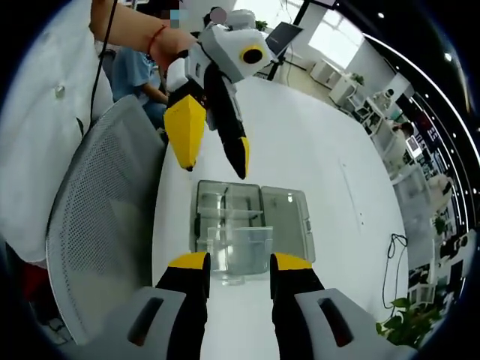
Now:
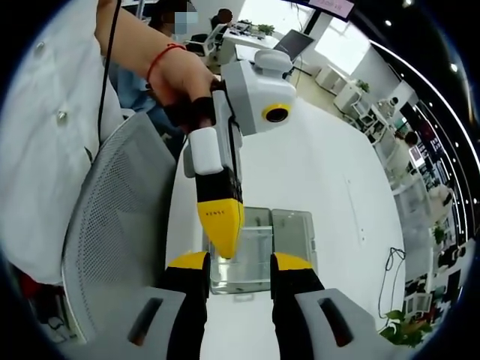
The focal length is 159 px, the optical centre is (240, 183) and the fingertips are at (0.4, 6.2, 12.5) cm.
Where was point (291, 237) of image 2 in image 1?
[283, 216]
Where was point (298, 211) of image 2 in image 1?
[290, 190]
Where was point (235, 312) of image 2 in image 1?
[232, 301]
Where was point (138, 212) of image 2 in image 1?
[126, 197]
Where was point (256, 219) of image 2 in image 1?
[246, 198]
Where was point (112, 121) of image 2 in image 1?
[104, 102]
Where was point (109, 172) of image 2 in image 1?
[99, 149]
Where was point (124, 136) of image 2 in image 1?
[114, 114]
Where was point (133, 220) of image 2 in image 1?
[121, 202]
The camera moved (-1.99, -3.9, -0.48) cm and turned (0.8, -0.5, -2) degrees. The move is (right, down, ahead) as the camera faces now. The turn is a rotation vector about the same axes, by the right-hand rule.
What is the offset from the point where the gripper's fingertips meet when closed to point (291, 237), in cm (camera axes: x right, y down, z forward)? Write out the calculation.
In image 1: (283, 216)
Lens distortion: too large to triangulate
Depth by eye ~ 31.1 cm
Right of the camera ~ 10.7 cm
Down from the camera ~ 11.5 cm
From the fingertips = (right, down, depth) - fingertips = (10.7, 11.5, 31.1) - (0.4, 6.2, 12.5) = (10.3, 5.3, 18.6) cm
Between the fingers? no
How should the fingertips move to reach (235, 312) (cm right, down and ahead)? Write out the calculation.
In image 1: (232, 301)
Lens distortion: too large to triangulate
Depth by eye ~ 22.7 cm
Right of the camera ~ -0.9 cm
Down from the camera ~ 24.5 cm
From the fingertips = (right, down, depth) - fingertips = (-0.9, 24.5, 22.7) - (0.4, 6.2, 12.5) = (-1.3, 18.3, 10.2) cm
Between the fingers? no
